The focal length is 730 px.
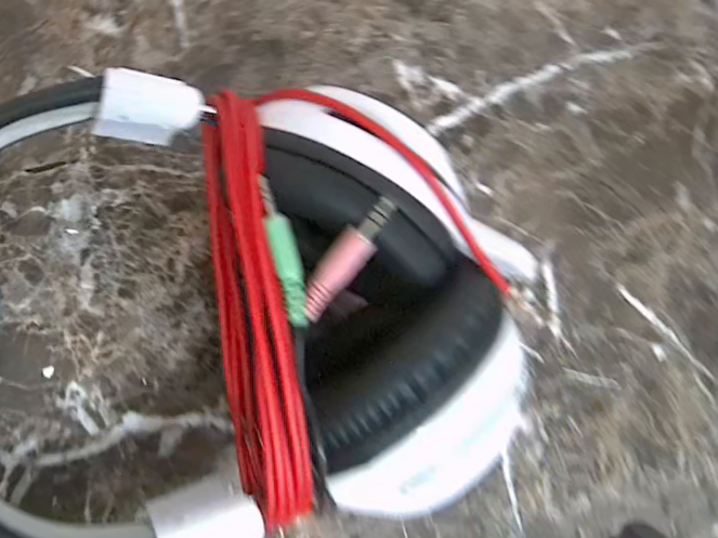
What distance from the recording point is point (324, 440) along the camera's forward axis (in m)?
0.25

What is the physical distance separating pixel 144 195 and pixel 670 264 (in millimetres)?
331

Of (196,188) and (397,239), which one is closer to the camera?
(397,239)

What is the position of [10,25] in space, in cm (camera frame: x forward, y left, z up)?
(27.5, 14.6, 9.5)

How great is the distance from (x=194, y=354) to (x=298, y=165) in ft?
0.32

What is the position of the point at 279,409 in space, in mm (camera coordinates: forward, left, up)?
(250, 28, -42)

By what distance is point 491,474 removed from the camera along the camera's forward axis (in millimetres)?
382

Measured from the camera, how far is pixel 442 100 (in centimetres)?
40.2

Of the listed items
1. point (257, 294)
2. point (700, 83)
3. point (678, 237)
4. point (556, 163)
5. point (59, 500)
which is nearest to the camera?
point (257, 294)

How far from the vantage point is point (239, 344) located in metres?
0.25

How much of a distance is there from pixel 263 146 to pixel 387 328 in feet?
0.24

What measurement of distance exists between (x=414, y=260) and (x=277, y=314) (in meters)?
0.05

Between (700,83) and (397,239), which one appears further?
(700,83)

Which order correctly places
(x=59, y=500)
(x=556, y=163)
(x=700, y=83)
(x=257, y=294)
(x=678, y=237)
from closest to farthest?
(x=257, y=294) → (x=59, y=500) → (x=556, y=163) → (x=678, y=237) → (x=700, y=83)

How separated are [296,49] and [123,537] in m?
0.22

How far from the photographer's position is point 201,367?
305 mm

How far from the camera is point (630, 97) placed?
0.49 meters

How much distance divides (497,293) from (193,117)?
0.405 ft

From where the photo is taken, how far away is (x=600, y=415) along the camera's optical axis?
428 mm

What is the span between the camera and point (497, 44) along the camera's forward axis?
432 mm

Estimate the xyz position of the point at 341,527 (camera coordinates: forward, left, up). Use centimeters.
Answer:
(33.2, 1.1, -10.1)

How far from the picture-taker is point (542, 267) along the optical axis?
423 mm

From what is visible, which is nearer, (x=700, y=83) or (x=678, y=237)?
(x=678, y=237)
